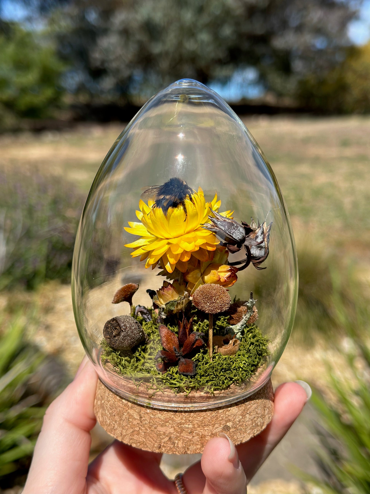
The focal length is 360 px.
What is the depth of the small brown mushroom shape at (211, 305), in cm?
11.2
